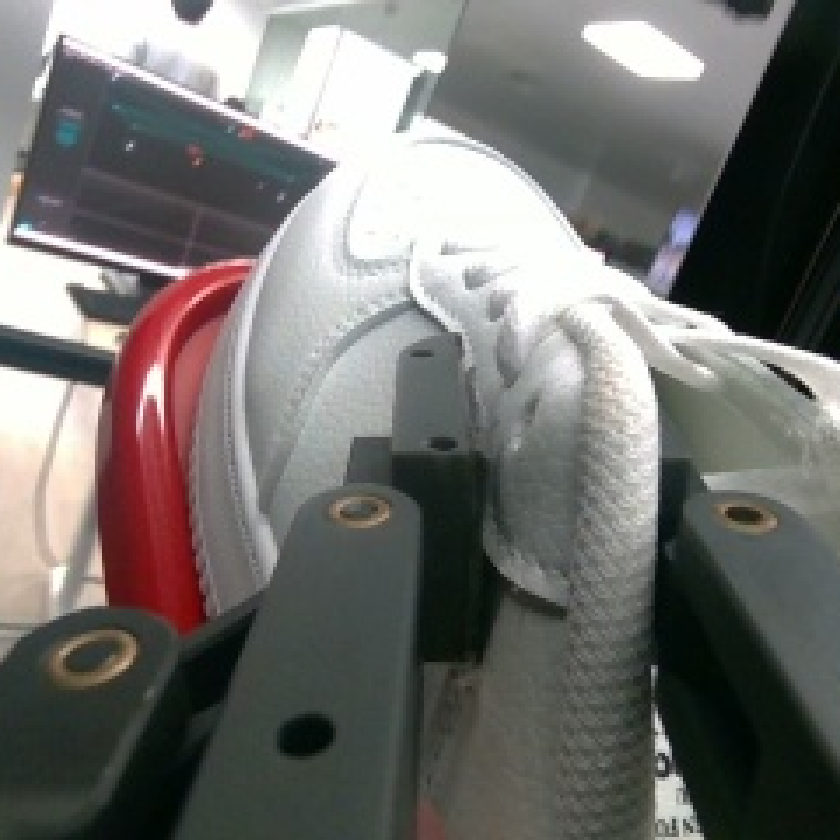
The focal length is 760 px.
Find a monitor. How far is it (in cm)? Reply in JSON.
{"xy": [155, 176], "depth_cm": 140.6}
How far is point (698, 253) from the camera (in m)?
1.506
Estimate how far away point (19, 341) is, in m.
0.883
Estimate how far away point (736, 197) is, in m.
1.467
